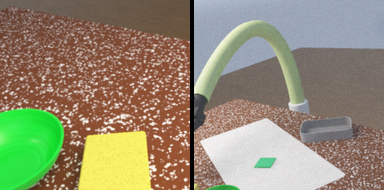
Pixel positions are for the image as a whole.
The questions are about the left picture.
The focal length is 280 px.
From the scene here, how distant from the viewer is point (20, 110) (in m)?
0.400

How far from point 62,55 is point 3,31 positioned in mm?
266

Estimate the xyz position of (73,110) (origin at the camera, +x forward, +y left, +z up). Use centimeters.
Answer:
(44.9, 3.3, -2.6)

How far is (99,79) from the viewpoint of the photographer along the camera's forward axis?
0.520 m

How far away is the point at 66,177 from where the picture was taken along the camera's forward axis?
33.9 cm

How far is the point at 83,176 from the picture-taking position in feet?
0.959

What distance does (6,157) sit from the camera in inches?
15.02

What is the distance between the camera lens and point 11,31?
2.626ft

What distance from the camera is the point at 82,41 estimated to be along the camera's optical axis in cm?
67.6

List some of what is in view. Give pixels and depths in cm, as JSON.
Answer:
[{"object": "sponge", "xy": [114, 186], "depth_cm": 27.4}]

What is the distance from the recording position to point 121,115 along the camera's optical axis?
1.373ft

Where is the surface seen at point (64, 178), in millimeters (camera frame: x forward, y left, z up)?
(339, 36, -100)
